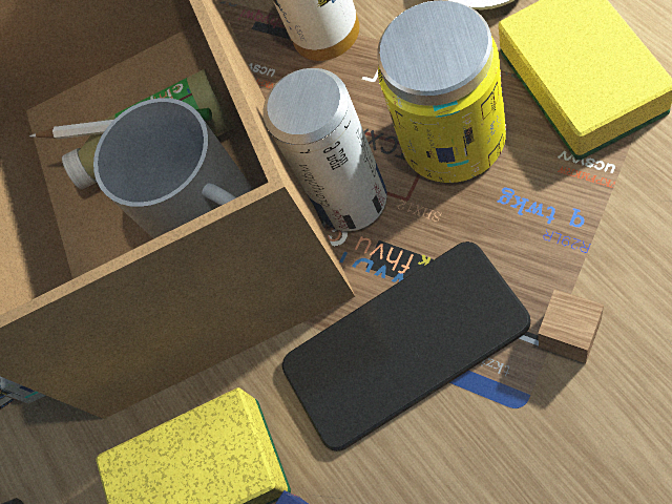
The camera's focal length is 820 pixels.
From pixel x=44, y=180 to the can located at x=326, y=147 it is 302 millimetres.
In this photo, of the mug located at x=163, y=163 and the can located at x=326, y=147, the more distant one is the mug.
The camera is separated from the sponge located at x=585, y=71 by 559 millimetres.
Relative to the camera, pixel x=44, y=180 sits at a depth of 675 millimetres.
